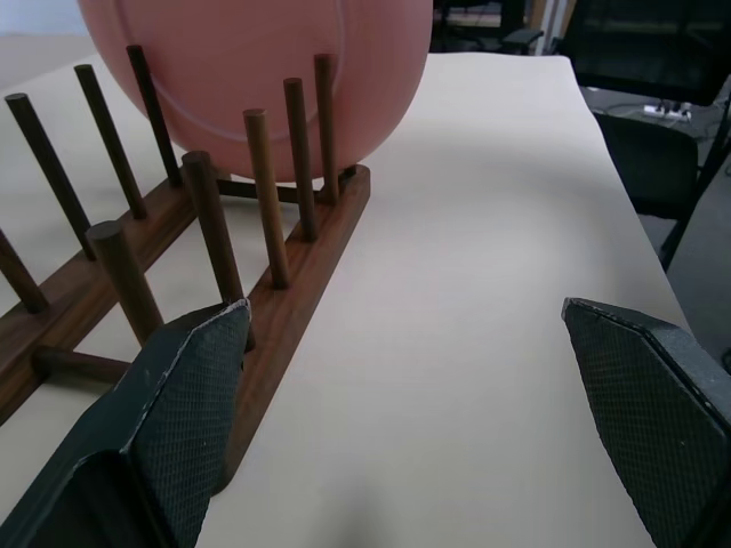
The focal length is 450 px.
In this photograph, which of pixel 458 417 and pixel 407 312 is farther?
pixel 407 312

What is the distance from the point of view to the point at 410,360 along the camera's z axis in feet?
0.63

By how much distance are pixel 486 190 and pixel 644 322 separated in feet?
0.79

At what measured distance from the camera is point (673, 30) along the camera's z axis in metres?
1.16

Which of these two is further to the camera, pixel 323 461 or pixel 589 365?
pixel 323 461

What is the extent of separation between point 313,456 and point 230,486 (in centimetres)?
2.9

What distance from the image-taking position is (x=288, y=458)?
15.7cm

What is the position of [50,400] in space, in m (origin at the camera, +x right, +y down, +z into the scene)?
(-0.123, 0.049, 0.176)

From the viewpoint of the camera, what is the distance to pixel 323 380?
183 mm

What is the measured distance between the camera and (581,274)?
0.24 metres

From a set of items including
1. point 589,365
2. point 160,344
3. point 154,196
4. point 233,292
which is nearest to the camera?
point 160,344

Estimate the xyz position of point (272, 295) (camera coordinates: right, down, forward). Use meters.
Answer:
(-0.039, 0.008, 0.192)

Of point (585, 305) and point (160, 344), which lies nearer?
point (160, 344)

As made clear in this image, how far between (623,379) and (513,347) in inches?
4.65

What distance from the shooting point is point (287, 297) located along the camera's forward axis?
0.19 metres

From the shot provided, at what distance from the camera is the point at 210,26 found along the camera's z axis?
0.712 feet

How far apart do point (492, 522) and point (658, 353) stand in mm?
95

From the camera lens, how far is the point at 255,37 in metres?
0.21

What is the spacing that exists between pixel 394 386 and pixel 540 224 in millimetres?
152

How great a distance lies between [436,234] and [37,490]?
23.2 cm

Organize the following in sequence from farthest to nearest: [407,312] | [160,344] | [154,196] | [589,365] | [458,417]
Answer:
[154,196] → [407,312] → [458,417] → [589,365] → [160,344]

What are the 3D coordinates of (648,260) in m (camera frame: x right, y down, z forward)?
(0.156, -0.008, 0.246)

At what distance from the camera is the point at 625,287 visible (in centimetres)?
22.8
